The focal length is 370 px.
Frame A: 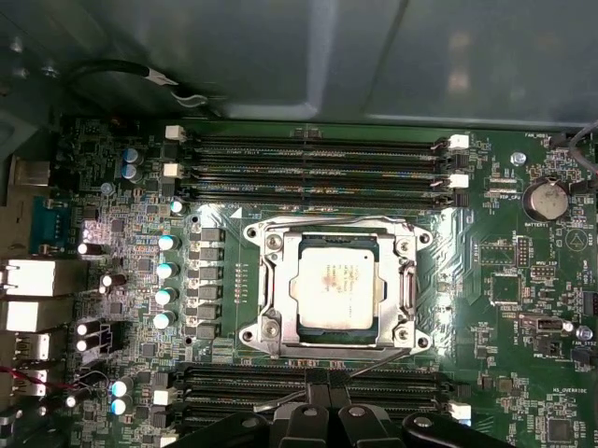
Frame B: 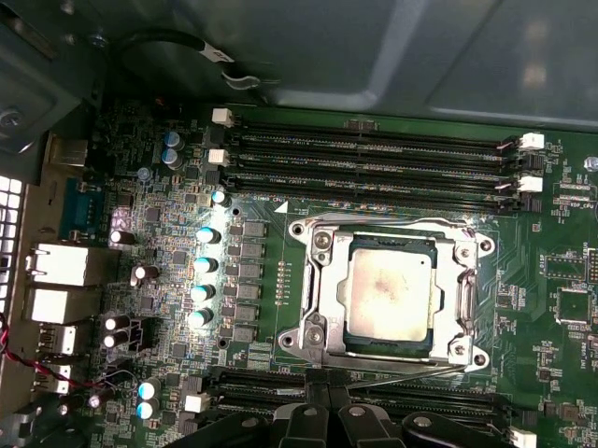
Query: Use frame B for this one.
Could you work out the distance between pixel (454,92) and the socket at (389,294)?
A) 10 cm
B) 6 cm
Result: A)
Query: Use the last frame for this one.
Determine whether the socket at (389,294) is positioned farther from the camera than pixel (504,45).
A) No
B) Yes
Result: B)
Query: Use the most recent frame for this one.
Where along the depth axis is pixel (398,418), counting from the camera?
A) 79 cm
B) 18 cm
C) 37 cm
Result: B)
